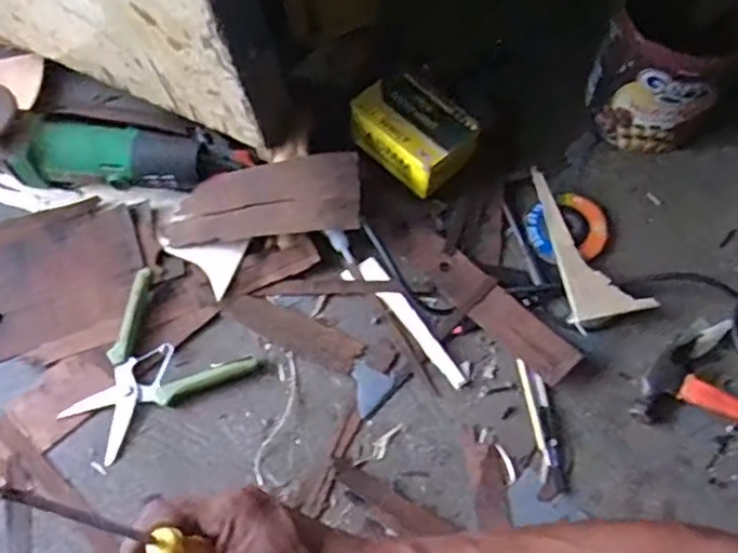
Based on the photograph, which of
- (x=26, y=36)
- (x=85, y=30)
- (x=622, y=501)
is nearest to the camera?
(x=622, y=501)

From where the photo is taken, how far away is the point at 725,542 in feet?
1.19

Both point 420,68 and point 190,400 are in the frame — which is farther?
point 420,68

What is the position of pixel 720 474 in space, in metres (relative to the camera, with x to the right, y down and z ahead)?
(0.314, 0.177, 0.595)

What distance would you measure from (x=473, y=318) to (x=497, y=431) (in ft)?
0.36

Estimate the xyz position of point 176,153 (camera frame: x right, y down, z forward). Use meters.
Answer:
(-0.197, -0.126, 0.685)

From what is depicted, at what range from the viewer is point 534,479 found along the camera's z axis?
1.939 ft

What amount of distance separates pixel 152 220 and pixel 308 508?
0.33 meters

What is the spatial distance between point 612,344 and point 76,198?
22.67 inches

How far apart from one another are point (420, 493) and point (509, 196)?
0.31 metres

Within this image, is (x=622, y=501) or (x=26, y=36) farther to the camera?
(x=26, y=36)

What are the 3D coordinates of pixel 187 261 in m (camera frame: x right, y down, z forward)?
(-0.184, -0.015, 0.678)

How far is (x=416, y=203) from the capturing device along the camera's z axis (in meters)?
0.70

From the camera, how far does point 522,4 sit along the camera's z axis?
2.284 feet

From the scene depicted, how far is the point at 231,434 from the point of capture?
618 mm

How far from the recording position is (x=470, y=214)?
2.273 ft

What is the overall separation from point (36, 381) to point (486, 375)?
1.418ft

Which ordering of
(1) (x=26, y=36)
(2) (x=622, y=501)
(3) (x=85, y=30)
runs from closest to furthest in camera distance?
(2) (x=622, y=501)
(3) (x=85, y=30)
(1) (x=26, y=36)

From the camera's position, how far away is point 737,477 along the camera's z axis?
0.59m

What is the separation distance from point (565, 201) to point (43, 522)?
0.59 metres

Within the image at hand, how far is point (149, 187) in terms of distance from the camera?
0.70 metres

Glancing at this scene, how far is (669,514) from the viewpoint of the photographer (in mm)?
583

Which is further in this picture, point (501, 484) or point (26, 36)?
point (26, 36)
